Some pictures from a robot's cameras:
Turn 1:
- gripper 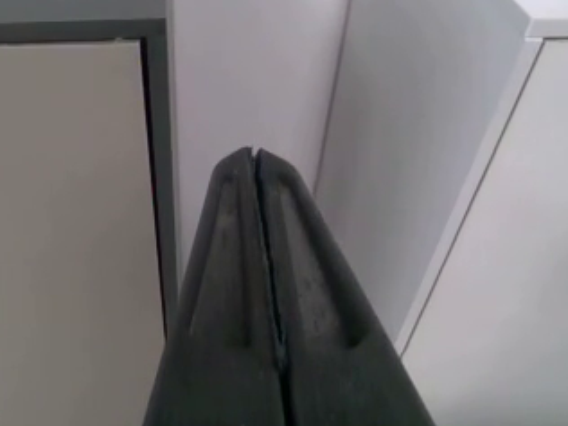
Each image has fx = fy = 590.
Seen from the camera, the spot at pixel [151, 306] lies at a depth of 15 in.
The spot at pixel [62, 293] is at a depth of 14 in.
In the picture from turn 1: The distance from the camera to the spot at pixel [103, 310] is 15 in.
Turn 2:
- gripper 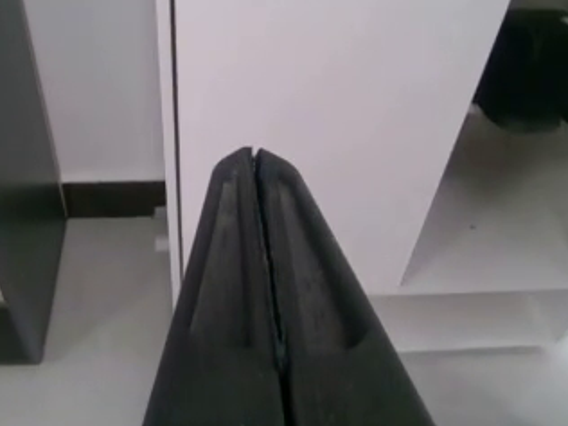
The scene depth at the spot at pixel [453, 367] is 29 in.
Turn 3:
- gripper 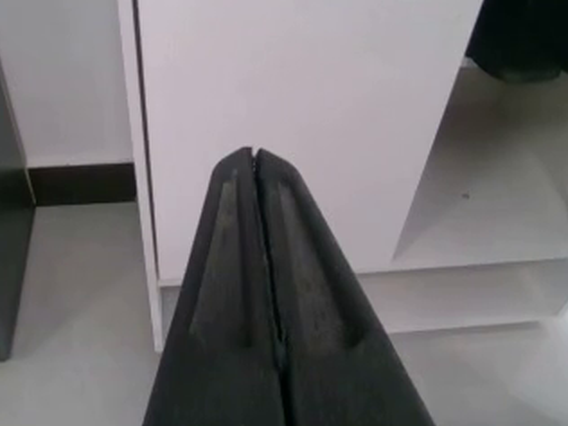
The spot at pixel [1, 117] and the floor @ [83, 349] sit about 11 in from each other.
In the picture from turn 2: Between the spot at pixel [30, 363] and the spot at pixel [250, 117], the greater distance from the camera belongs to the spot at pixel [30, 363].
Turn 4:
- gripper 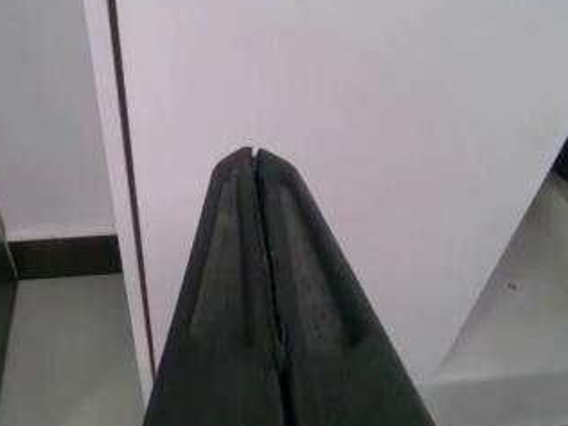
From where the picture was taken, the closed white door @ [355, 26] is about 10 in away.
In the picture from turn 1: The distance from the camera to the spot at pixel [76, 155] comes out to 11 in.
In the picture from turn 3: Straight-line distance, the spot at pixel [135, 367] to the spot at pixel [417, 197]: 14 in.
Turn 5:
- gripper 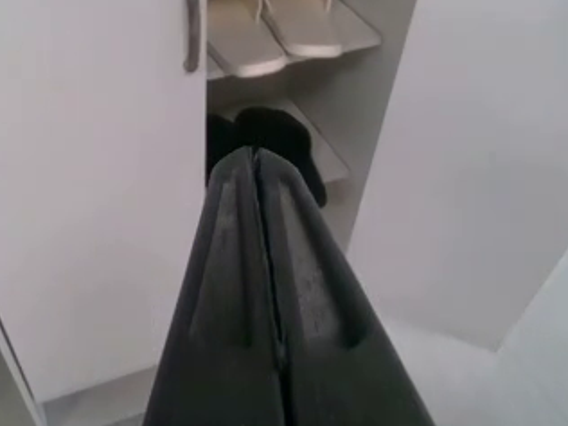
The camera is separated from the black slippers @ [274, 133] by 28 in.
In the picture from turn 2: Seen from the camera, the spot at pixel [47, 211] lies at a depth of 28 in.
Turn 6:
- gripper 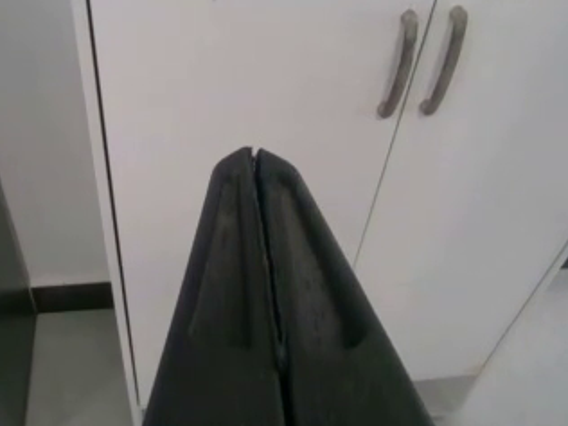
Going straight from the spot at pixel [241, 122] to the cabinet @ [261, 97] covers 1 in.
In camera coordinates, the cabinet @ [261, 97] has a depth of 17 in.
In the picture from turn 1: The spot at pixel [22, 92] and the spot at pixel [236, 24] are 11 in apart.
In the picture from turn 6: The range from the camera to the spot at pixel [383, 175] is 20 in.
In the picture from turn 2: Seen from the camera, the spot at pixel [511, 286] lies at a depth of 26 in.
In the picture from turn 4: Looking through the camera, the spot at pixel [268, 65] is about 10 in away.
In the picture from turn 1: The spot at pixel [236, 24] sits 20 in from the camera.
